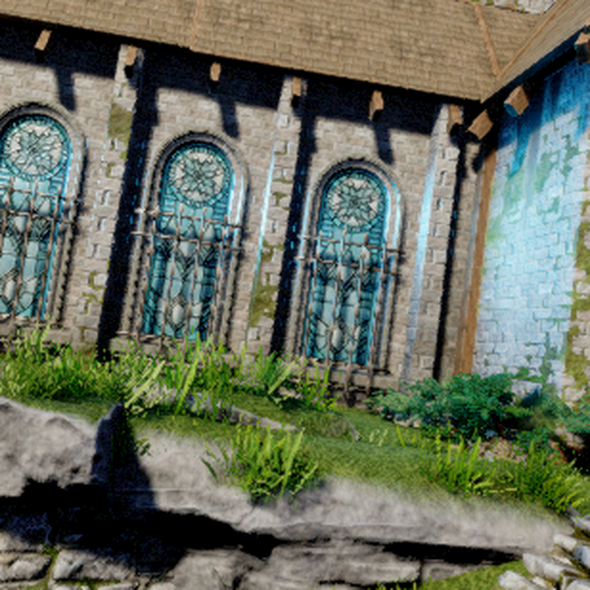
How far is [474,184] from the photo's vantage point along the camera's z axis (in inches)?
479

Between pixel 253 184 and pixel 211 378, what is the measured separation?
5.22m

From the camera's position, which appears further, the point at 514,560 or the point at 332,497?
the point at 514,560

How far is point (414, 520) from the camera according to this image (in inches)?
250

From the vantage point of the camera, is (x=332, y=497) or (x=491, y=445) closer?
(x=332, y=497)

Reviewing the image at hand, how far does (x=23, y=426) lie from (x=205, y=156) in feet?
23.6

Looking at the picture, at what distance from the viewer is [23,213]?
1036cm

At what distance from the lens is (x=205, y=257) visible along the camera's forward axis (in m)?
11.3

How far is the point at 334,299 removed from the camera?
1127 centimetres

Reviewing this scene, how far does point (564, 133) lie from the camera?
9.88m

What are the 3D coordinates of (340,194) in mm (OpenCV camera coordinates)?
(806, -1923, 11770)

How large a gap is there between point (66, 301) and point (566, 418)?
811 cm

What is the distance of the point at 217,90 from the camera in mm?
11362

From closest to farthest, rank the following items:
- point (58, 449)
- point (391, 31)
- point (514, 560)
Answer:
point (58, 449), point (514, 560), point (391, 31)

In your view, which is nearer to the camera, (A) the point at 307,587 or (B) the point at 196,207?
(A) the point at 307,587

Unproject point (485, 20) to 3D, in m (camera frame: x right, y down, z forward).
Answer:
(4.06, -5.97, 13.63)

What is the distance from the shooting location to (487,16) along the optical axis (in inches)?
544

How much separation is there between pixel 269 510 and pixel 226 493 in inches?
18.1

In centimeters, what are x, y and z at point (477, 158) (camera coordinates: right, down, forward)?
(348, -266, 1222)

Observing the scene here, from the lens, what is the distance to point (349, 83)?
11279 millimetres

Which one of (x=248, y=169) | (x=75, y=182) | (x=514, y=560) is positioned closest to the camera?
(x=514, y=560)

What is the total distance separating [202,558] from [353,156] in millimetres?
7734

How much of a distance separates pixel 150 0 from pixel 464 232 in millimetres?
7484
